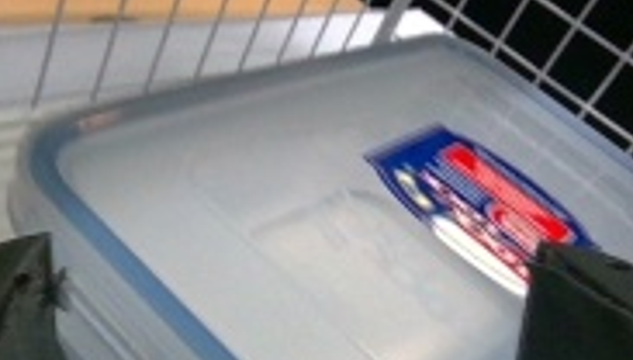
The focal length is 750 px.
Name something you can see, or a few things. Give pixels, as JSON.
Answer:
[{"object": "clear plastic container", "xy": [389, 354]}]

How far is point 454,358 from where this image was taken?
0.140 metres

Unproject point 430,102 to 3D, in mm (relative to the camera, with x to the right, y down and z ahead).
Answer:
(31, -21, 218)

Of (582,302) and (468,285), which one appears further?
(468,285)

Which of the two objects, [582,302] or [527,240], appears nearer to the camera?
[582,302]

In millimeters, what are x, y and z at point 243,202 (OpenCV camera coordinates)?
(-15, 5, 148)

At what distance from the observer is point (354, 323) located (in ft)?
0.444

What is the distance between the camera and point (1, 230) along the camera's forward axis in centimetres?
20.3

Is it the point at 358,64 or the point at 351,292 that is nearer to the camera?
the point at 351,292

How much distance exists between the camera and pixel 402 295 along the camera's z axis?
148 millimetres

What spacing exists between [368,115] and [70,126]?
3.19 inches

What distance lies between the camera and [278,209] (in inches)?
5.93

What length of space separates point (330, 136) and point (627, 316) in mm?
109

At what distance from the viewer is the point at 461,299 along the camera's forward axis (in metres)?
0.155

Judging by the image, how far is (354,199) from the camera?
0.542 feet

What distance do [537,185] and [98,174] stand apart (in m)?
0.123

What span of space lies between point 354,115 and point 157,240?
7.8cm

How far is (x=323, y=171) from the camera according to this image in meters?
0.168
